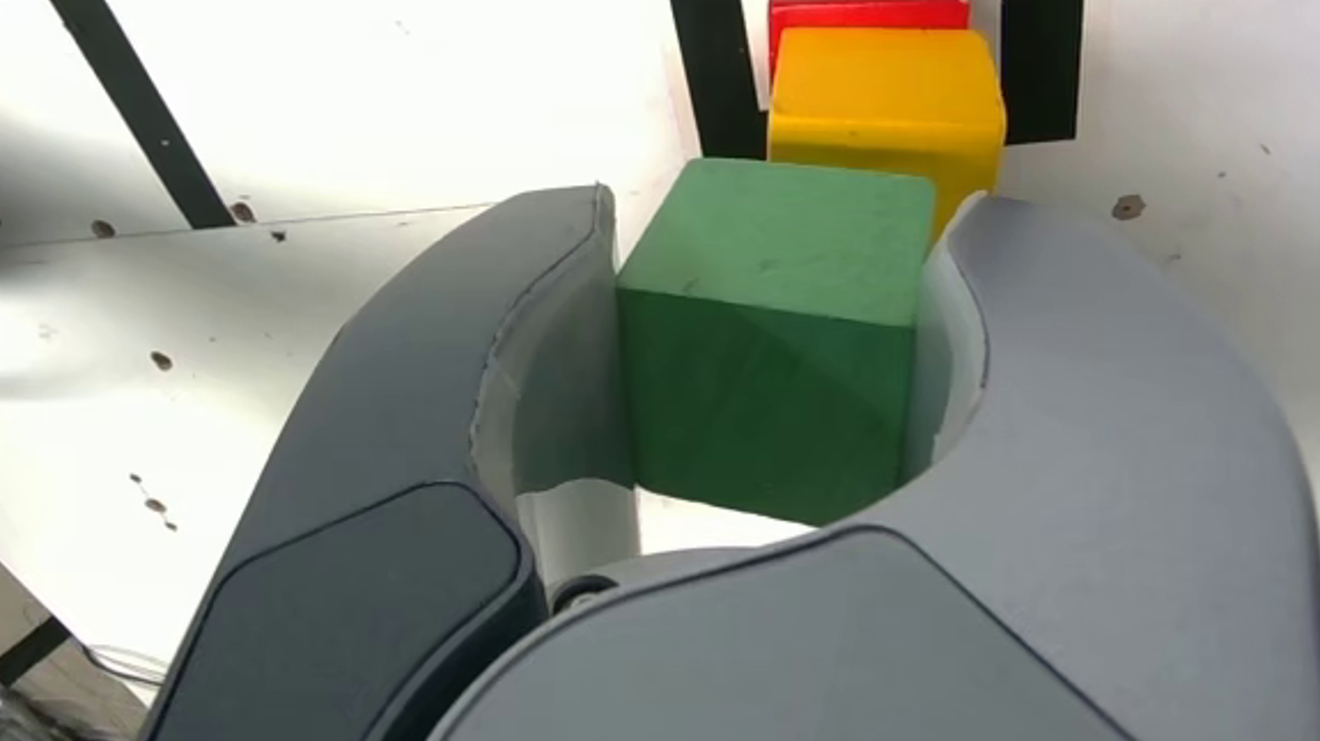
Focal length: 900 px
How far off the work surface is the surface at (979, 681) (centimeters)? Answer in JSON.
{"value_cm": 19.3}
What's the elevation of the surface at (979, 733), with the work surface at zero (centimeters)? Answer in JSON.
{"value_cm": 19.6}
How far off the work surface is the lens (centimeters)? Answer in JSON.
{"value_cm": 22.3}
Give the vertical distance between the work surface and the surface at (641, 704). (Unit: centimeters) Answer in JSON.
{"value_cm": 19.7}
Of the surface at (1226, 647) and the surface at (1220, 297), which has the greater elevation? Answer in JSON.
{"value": "surface at (1226, 647)"}
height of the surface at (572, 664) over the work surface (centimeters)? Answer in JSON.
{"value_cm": 19.5}
